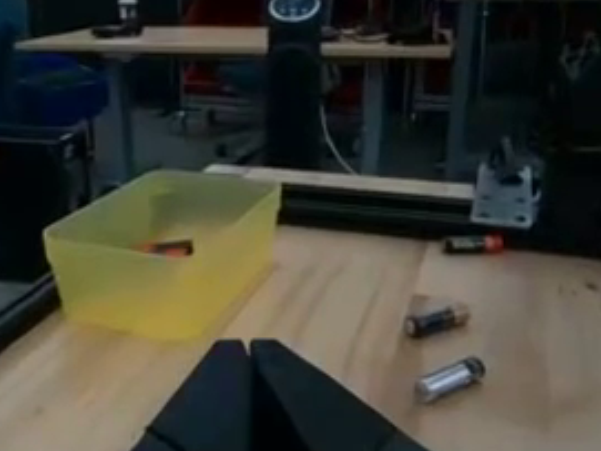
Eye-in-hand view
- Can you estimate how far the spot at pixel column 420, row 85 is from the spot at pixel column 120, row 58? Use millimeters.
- 1481 mm
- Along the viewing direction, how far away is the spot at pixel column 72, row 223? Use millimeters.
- 515 mm.
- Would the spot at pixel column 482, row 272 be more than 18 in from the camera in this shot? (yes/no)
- Yes
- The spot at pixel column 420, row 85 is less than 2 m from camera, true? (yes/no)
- No
